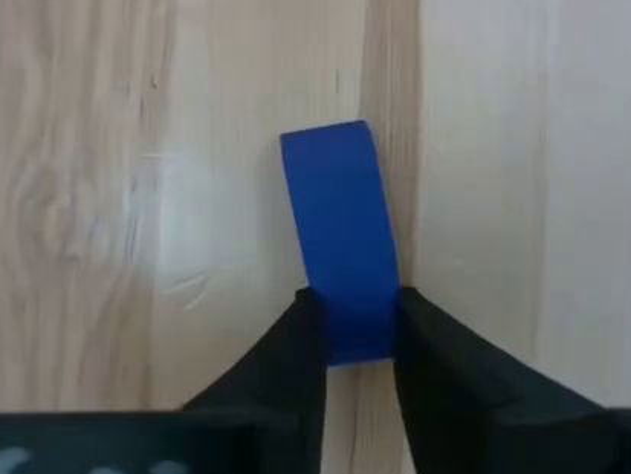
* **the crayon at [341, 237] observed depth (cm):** 10
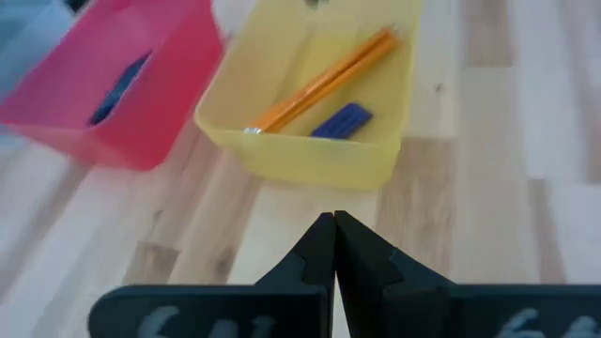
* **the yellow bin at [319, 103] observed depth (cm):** 26
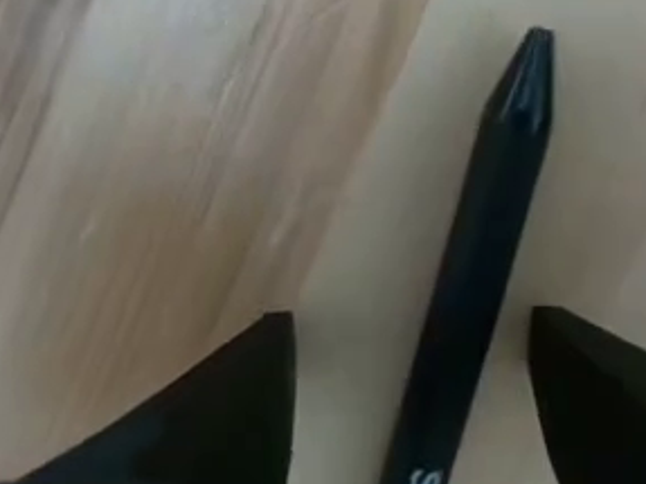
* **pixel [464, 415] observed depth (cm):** 11
